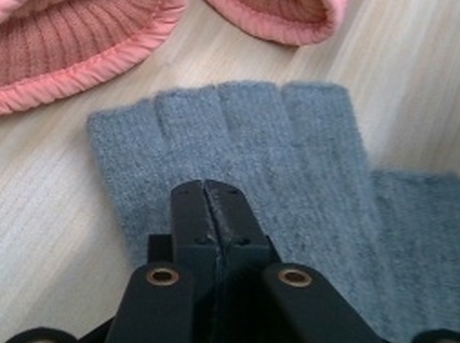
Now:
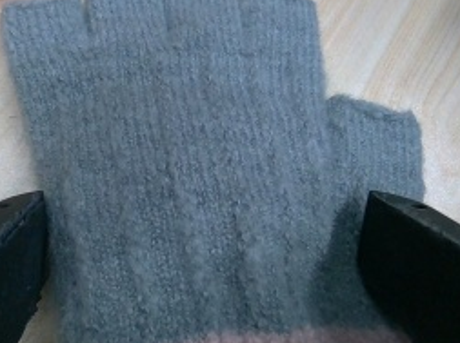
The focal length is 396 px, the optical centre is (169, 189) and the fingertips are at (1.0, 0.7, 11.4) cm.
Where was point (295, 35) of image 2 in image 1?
[335, 121]
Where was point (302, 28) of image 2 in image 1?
[340, 114]
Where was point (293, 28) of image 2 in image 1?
[332, 115]
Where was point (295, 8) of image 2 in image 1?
[331, 97]
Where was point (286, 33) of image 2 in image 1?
[327, 121]
